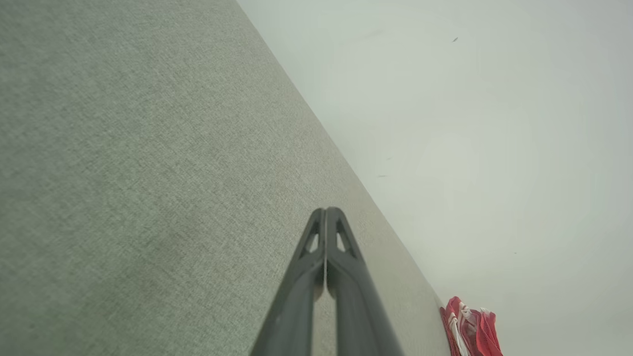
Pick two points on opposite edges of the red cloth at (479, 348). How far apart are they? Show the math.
Physical span ≈ 9.0 cm
Opposite edges: (451, 355), (499, 344)
Span in the image = sqrt((499 - 451)^2 + (355 - 344)^2) = 49 px
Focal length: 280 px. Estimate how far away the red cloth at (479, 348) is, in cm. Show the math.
Distance = focal length * physical span / span in the image = 280 * 9.0 / 49 = 51.4 cm
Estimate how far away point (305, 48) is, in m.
0.51
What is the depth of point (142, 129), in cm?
17.2
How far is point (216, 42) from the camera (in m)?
0.29
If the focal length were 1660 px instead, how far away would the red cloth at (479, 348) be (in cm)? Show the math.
Distance = focal length * physical span / span in the image = 1660 * 9.0 / 49 = 304.9 cm
